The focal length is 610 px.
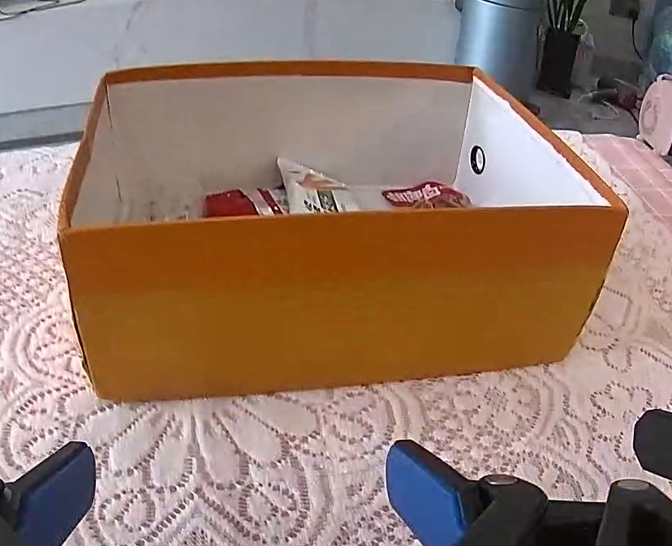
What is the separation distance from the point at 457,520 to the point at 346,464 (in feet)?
0.69

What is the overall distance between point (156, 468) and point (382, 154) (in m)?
0.32

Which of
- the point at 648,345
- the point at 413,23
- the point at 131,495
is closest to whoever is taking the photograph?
the point at 131,495

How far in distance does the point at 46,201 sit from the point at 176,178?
118 millimetres

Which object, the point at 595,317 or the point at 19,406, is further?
the point at 595,317

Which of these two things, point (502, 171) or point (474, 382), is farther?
point (502, 171)

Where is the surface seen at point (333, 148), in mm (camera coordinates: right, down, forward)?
(0, -100, 485)

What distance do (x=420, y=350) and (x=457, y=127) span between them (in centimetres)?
23.9

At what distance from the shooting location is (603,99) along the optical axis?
2.04 meters

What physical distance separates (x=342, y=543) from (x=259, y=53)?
162.8 cm

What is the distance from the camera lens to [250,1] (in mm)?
1581

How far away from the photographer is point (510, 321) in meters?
0.34

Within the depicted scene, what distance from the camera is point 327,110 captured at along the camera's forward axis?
463 millimetres

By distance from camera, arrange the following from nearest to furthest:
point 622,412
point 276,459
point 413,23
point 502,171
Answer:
point 276,459 < point 622,412 < point 502,171 < point 413,23

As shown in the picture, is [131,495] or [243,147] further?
[243,147]

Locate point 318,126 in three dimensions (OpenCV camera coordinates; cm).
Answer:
(-1.2, -11.6, 46.8)

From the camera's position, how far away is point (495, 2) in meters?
1.55

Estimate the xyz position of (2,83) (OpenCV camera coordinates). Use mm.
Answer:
(-943, -572, 1505)

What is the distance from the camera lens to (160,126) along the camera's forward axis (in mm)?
437

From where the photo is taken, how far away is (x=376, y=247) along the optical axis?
0.28 meters

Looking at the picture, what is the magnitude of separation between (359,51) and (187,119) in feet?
4.71

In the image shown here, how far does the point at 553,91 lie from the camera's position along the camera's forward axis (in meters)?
2.00

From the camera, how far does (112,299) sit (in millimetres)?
268
